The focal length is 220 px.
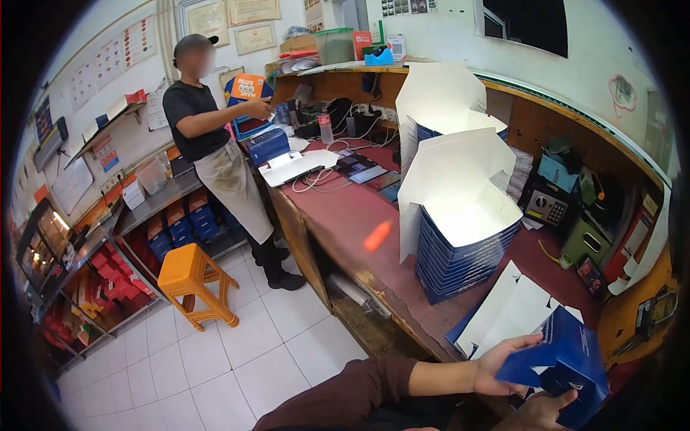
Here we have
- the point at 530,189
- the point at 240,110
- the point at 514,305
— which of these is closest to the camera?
the point at 514,305

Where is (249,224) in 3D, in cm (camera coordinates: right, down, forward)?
(-54.1, -1.5, 110.9)

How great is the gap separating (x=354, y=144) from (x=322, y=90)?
1016 millimetres

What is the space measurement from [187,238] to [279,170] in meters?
1.115

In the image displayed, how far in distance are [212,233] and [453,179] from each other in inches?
67.67

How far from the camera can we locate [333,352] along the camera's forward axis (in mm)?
1080

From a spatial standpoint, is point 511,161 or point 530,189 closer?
point 511,161

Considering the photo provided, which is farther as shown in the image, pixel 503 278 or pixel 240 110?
pixel 240 110

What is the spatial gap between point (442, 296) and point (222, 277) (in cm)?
132.2

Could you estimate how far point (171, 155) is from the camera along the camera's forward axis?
135.8 centimetres

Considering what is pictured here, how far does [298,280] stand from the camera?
57.16 inches

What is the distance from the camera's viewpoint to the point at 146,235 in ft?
4.032

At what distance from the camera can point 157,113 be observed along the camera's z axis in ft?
3.602

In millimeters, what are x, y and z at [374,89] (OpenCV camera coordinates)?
(155, -849, 1174)

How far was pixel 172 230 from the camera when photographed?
51.63 inches

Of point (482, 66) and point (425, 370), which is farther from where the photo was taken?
point (482, 66)

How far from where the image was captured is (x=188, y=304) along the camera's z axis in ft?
3.651

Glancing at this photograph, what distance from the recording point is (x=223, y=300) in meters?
1.140

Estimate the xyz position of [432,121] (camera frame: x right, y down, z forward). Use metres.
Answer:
(0.182, -0.230, 0.418)

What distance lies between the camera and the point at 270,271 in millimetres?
1352

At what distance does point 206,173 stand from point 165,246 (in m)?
0.923

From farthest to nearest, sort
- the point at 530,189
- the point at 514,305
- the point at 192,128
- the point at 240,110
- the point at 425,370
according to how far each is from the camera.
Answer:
1. the point at 240,110
2. the point at 192,128
3. the point at 530,189
4. the point at 514,305
5. the point at 425,370

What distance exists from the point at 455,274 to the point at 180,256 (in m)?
1.326
